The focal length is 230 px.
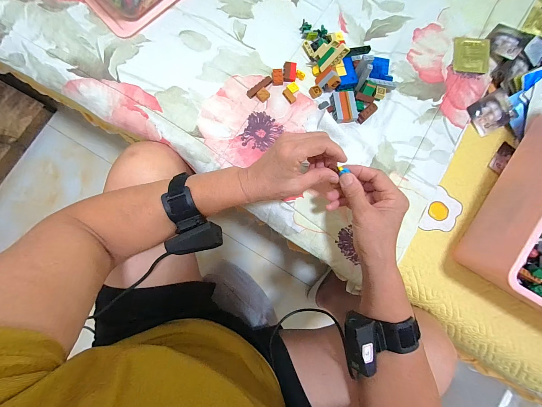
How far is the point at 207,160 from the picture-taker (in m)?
0.374

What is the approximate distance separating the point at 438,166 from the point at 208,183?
1.220ft

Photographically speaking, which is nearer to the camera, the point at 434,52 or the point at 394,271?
the point at 394,271

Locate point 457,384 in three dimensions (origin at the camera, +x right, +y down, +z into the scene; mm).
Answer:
(559, 543, 701)

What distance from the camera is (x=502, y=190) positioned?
369mm

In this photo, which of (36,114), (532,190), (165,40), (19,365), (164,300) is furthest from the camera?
(36,114)

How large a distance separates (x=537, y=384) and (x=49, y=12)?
1.033m

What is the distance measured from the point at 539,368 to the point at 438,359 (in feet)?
0.736

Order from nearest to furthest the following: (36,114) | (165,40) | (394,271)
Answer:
(394,271) < (165,40) < (36,114)

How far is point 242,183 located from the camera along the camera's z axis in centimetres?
29.7

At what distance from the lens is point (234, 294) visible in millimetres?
559

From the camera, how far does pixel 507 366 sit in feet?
1.367

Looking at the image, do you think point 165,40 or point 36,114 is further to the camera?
point 36,114

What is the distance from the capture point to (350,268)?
386 millimetres

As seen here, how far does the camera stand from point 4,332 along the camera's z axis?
151 millimetres

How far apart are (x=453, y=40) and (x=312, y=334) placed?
60.7 centimetres

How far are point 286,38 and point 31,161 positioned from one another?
92.7 cm

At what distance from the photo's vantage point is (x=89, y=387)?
16.7cm

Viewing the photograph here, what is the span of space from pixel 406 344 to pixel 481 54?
496 millimetres

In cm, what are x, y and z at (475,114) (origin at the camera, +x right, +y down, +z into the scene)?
(35.5, -15.4, 40.5)

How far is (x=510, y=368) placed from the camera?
41.7cm

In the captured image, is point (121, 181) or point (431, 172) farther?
point (431, 172)

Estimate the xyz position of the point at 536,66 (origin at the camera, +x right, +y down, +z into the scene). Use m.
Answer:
(0.457, -0.235, 0.403)
